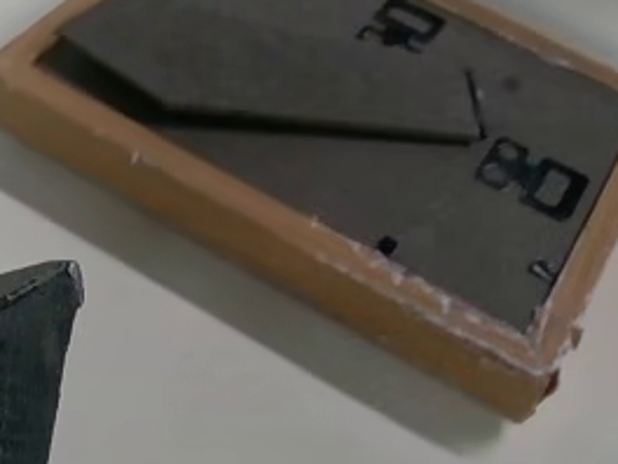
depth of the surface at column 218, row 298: 23.1 cm
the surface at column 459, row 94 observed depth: 25.7 cm
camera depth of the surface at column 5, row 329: 8.1 cm
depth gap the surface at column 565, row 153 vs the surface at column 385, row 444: 3.9 cm
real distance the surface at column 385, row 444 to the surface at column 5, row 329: 14.6 cm
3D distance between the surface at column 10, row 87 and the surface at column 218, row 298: 7.5 cm
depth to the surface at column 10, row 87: 23.4 cm
